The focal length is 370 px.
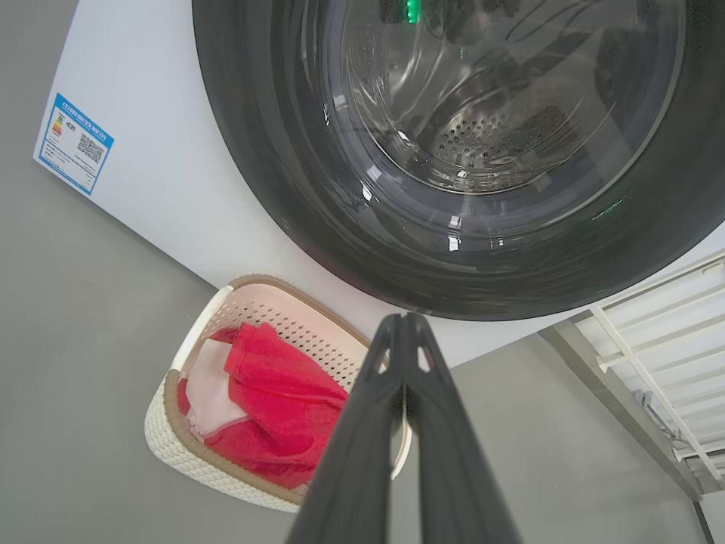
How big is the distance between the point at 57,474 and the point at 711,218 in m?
0.66

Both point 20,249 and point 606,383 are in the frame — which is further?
point 606,383

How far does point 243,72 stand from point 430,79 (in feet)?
0.57

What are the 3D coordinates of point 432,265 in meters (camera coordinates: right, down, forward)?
(0.079, -0.007, 0.412)

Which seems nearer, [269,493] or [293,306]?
[269,493]

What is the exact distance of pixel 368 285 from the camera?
1.449 ft

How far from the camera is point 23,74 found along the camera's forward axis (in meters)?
0.53

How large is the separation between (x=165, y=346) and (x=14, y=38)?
50.6cm

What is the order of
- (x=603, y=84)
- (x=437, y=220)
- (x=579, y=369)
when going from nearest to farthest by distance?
(x=603, y=84) < (x=437, y=220) < (x=579, y=369)

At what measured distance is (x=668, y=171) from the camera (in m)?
0.30

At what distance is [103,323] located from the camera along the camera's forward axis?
0.47 metres

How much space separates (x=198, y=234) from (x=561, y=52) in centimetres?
46.1

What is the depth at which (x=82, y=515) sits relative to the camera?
371mm

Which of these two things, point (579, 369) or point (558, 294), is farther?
point (579, 369)

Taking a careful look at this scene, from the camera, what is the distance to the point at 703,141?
272 millimetres

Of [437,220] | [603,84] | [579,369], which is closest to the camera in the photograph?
[603,84]

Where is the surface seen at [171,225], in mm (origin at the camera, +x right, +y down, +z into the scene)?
(-246, -60, 502)

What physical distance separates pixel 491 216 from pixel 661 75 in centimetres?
20.0

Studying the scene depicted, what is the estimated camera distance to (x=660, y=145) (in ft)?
0.95

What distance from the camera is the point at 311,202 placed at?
0.39 metres

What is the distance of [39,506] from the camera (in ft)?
1.16

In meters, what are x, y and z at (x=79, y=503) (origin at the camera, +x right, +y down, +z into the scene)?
(-0.273, 0.224, 0.375)

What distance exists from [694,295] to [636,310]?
213 mm
